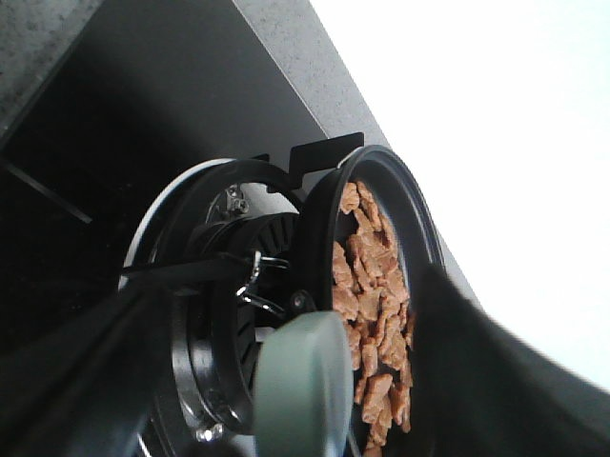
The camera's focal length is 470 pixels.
The actual distance between pixel column 161, row 429 and pixel column 332, row 149 is close to 17.0 cm.
The direct distance between pixel column 99, row 32 and the meat at column 374, row 305 works out to 18.7 cm.
The meat at column 374, row 305 has a depth from the camera of 25.0 cm.
From the look of it, pixel column 332, row 149 is 27.9 cm from the camera.
The camera is separated from pixel column 99, row 32 by 21.1 cm.
Pixel column 309, row 359 sits 9.1 cm from the camera.
Between pixel column 123, row 71 and pixel column 11, row 234, the distance is 9.3 cm.
The picture puts pixel column 36, row 352 at a depth of 7.3 cm.
